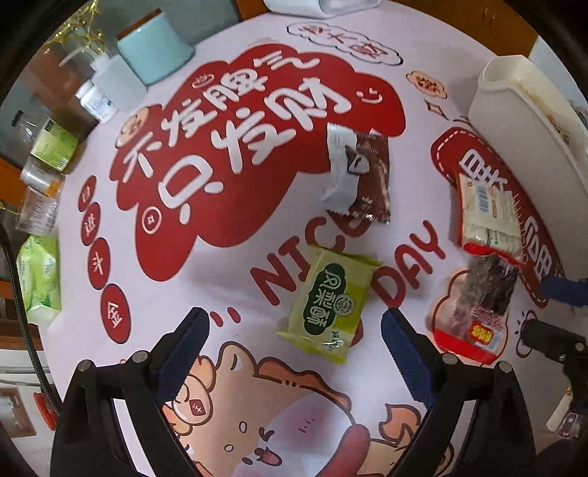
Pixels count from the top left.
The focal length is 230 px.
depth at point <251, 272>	163 millimetres
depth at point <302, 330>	132 millimetres
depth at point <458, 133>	165 millimetres
